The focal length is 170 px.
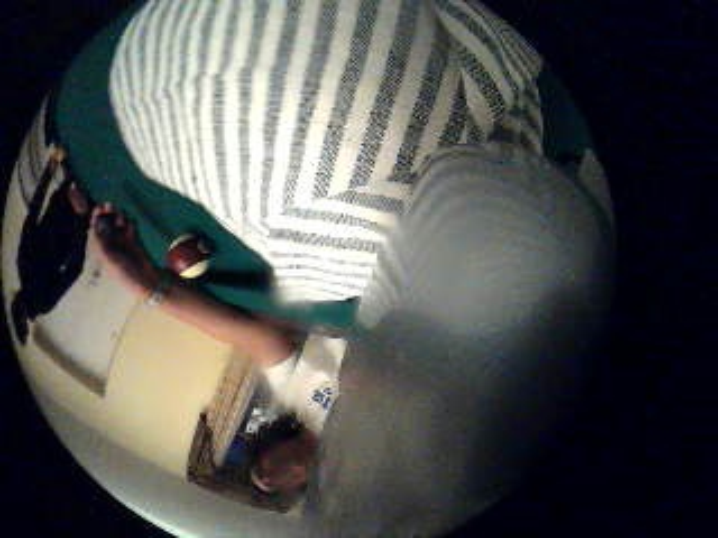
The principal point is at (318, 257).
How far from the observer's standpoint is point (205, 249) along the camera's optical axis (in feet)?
0.634

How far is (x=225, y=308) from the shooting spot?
0.937ft

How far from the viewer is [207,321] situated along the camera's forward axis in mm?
258

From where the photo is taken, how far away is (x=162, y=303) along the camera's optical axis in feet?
0.702

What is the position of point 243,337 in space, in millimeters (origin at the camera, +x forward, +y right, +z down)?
(292, -140, 151)

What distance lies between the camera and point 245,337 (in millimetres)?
294

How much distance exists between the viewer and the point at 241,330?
0.291 metres

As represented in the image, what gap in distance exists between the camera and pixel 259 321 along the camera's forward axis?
12.35 inches

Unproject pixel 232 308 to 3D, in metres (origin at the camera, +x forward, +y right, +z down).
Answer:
(0.295, -0.160, 0.095)

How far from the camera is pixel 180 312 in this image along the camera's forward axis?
0.763 ft

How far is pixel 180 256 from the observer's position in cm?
17.4

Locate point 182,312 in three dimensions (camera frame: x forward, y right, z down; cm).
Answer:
(23.4, -22.6, 9.3)
